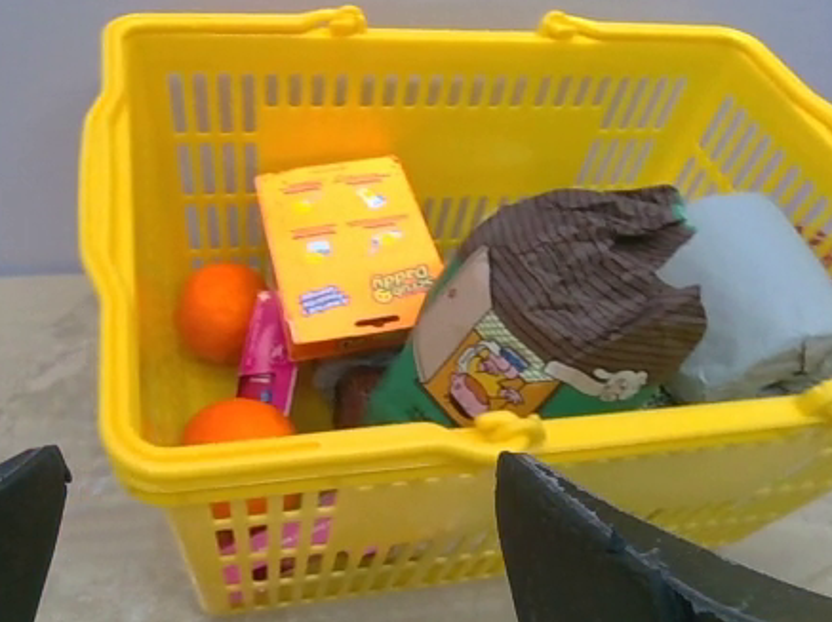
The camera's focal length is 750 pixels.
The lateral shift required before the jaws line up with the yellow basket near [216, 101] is 5.6 cm to the left.
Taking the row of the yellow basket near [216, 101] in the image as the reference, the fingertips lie below it.
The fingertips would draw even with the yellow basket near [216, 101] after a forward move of 35.8 cm.
